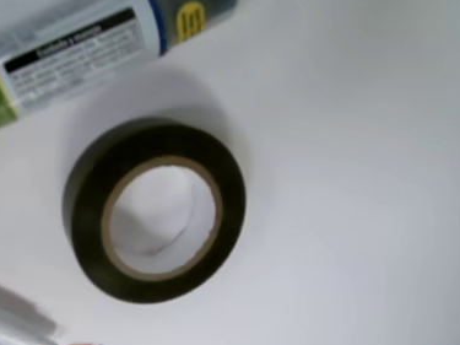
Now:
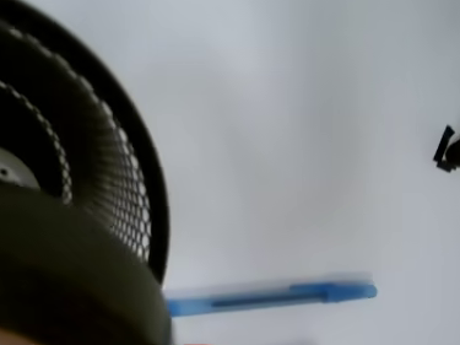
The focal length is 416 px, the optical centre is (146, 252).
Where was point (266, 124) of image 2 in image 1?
out of view
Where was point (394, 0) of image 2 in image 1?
out of view
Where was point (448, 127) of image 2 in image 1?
out of view
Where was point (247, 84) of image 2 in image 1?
out of view
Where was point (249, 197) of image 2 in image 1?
out of view
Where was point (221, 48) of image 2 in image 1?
out of view
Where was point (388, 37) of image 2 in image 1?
out of view
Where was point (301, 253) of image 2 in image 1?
out of view
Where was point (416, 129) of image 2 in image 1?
out of view
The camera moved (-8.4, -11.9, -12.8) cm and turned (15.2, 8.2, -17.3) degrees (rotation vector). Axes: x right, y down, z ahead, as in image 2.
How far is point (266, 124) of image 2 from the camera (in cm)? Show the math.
In image 1: out of view, so can't triangulate
Depth by eye ~ 21.4 cm
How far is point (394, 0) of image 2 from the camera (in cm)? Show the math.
In image 1: out of view, so can't triangulate
Depth by eye ~ 22.3 cm
